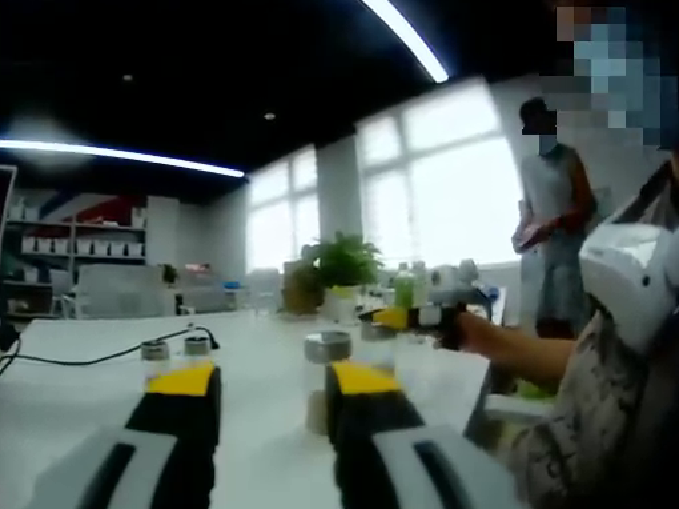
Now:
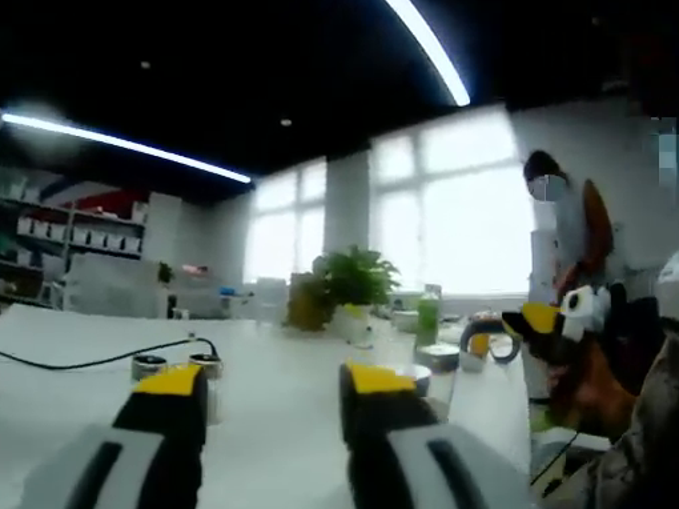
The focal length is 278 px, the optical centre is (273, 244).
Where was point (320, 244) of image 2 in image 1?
[316, 230]
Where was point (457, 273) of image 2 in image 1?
[446, 246]
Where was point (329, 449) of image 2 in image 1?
[297, 403]
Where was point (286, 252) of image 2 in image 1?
[284, 241]
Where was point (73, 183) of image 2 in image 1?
[71, 196]
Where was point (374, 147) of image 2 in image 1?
[360, 131]
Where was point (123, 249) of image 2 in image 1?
[126, 255]
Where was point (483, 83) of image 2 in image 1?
[460, 60]
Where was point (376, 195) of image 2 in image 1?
[365, 177]
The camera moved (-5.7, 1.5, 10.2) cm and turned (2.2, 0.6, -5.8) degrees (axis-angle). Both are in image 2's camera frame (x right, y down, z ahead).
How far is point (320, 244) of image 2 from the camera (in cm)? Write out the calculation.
Match in image 1: (316, 230)
Lens distortion: small
With the camera's turn undone = (316, 230) rotated by (-2.2, -0.6, 5.8) degrees = (314, 245)
Disparity in x = 314 - 320 = -6 px, too small to triangulate
Estimated depth: about 347.1 cm
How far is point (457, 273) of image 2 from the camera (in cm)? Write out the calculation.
Match in image 1: (446, 246)
Lens distortion: too large to triangulate
Estimated depth: about 208.4 cm
